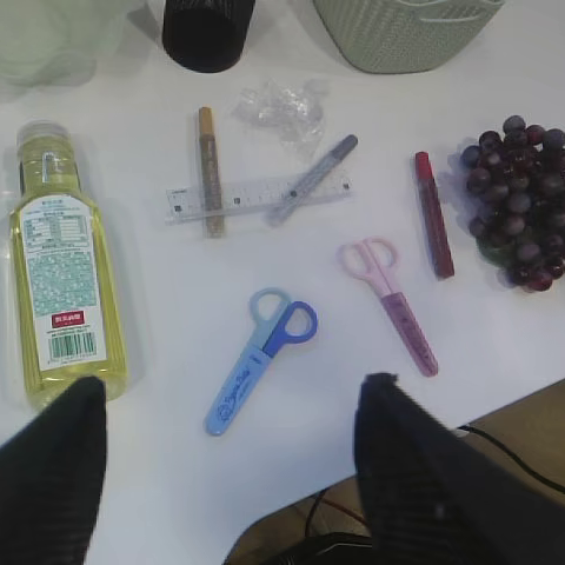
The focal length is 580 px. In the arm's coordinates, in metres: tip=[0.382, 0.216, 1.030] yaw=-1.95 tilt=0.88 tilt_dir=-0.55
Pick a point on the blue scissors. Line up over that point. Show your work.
Blue scissors: at (272, 336)
Where the gripper would land: (134, 522)
Error right in the image: about 0.090 m
Error up in the image: about 0.126 m
Image right, in the arm's axes = (cos(yaw), sin(yaw)) = (cos(-1.95), sin(-1.95)) = (-0.370, -0.929)
Image up, in the arm's axes = (-sin(yaw), cos(yaw)) = (0.929, -0.370)
Move = error right * image right + error up * image up = 0.090 * (-0.370, -0.929) + 0.126 * (0.929, -0.370) = (0.084, -0.130) m
New position = tip + move = (0.382, 0.216) + (0.084, -0.130) = (0.466, 0.086) m
Length of the move = sqrt(0.084^2 + (-0.130)^2) = 0.155 m
Lined up to begin with (within 0.02 m)? 0.155 >= 0.02, so no
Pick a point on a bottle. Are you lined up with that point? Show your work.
Bottle: at (71, 328)
Where the gripper would land: (134, 522)
Error right in the image: about -0.050 m
Error up in the image: about 0.098 m
Image right, in the arm's axes = (cos(yaw), sin(yaw)) = (cos(-1.95), sin(-1.95)) = (-0.370, -0.929)
Image up, in the arm's axes = (-sin(yaw), cos(yaw)) = (0.929, -0.370)
Move = error right * image right + error up * image up = -0.050 * (-0.370, -0.929) + 0.098 * (0.929, -0.370) = (0.110, 0.010) m
New position = tip + move = (0.382, 0.216) + (0.110, 0.010) = (0.492, 0.226) m
Length of the move = sqrt(0.110^2 + 0.010^2) = 0.110 m
Lined up (within 0.02 m)? 0.110 >= 0.02, so no
